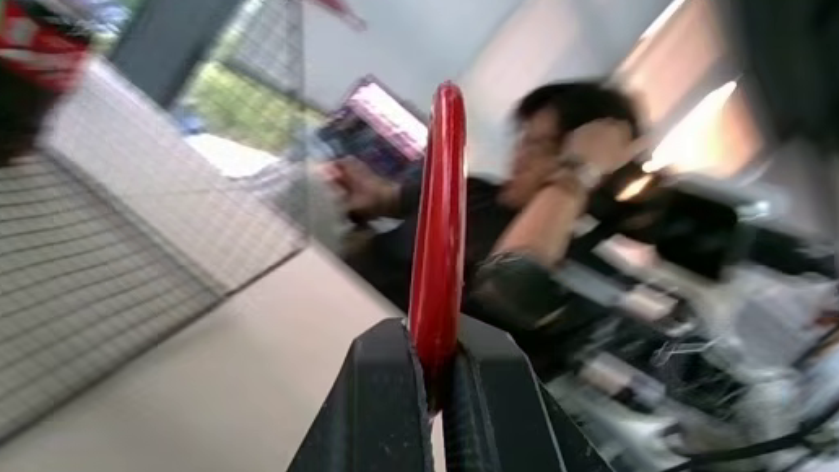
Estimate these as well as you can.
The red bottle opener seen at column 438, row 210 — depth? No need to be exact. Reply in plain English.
It's about 8 centimeters away.
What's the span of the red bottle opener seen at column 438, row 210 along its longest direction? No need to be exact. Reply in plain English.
Around 4 centimeters long.
